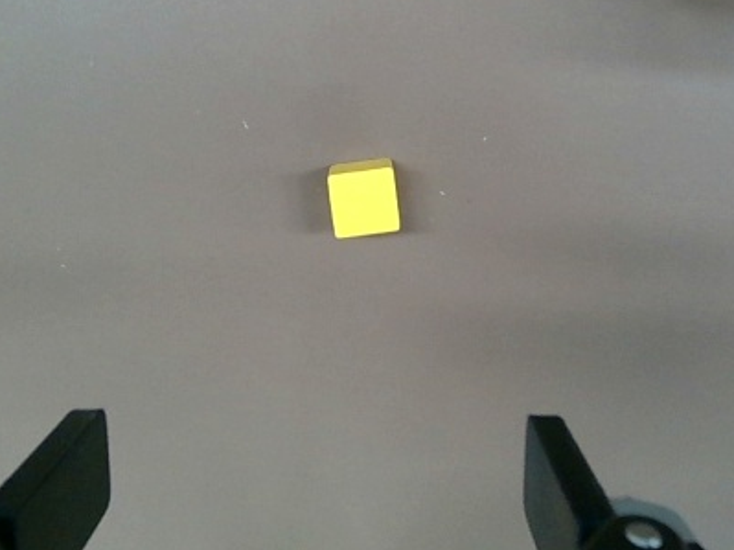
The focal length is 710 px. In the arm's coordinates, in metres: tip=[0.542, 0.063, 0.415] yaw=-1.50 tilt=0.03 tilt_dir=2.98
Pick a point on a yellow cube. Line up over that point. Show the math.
Yellow cube: at (363, 197)
Going straight down, the gripper lands at: (354, 181)
Offset right in the image ≈ 0.006 m
Offset up in the image ≈ -0.012 m
Image right, in the arm's axes = (cos(yaw), sin(yaw)) = (cos(-1.50), sin(-1.50)) = (0.071, -0.997)
Image up, in the arm's axes = (-sin(yaw), cos(yaw)) = (0.997, 0.071)
Move = offset right · image right + offset up · image up = 0.006 · (0.071, -0.997) + (-0.012) · (0.997, 0.071) = (-0.012, -0.007) m
Target = tip + move = (0.542, 0.063) + (-0.012, -0.007) = (0.530, 0.056) m
Distance to move = √((-0.012)² + (-0.007)²) = 0.014 m
Lined up already (within 0.02 m)? 0.014 < 0.02, so yes
